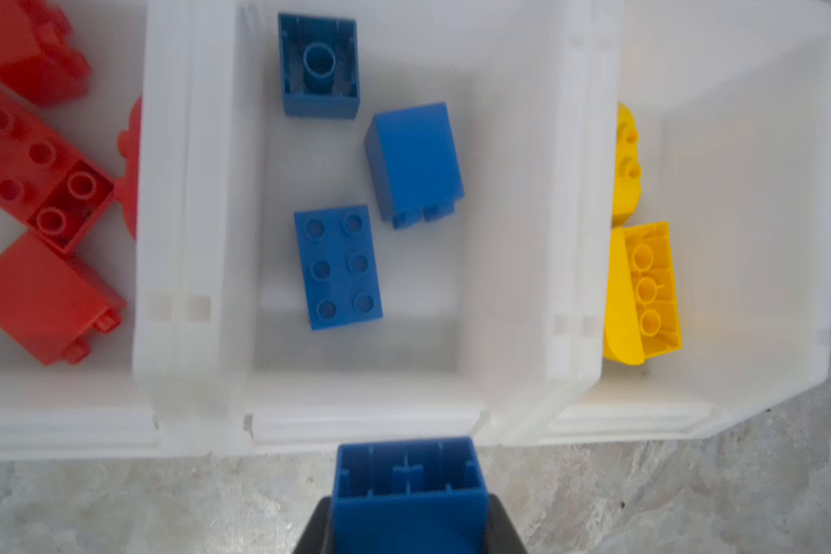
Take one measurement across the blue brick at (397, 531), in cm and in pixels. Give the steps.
Actual size ≈ 3.0 cm
Opposite edges: (335, 536), (484, 525)
Apparent size = √((484 − 335)² + (536 − 525)²) = 149 px
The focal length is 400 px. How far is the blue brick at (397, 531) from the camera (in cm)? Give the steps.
Distance = focal length × actual size / apparent size = 400 × 3.0 / 149 = 8.1 cm
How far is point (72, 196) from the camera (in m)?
0.155
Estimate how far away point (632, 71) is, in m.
0.196
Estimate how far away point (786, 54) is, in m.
0.166
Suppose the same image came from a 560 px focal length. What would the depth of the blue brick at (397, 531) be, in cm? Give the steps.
Distance = focal length × actual size / apparent size = 560 × 3.0 / 149 = 11.3 cm
